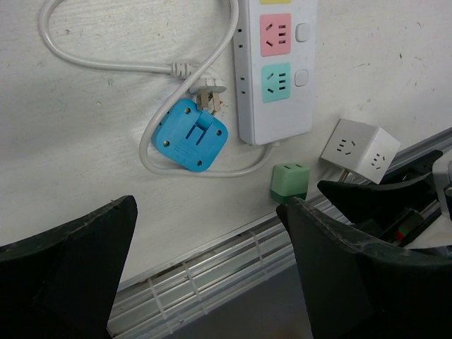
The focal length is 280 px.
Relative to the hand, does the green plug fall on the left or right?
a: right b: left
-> a
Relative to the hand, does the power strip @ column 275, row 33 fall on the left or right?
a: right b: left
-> a
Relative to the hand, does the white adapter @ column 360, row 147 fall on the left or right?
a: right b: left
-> a
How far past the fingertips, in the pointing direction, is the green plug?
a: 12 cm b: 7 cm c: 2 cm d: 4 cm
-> a
